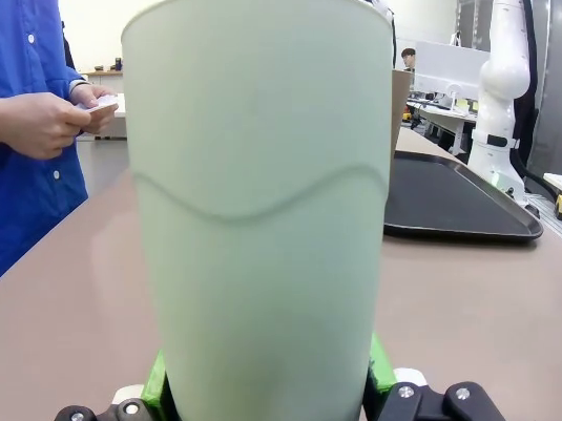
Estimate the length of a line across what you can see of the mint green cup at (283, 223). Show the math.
True size ≈ 5.3 cm
Edge pixels: (142, 223), (381, 223)
Apparent size = 381 - 142 = 239 px
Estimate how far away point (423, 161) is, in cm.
64.6
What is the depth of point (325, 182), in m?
0.068
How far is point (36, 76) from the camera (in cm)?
43.7
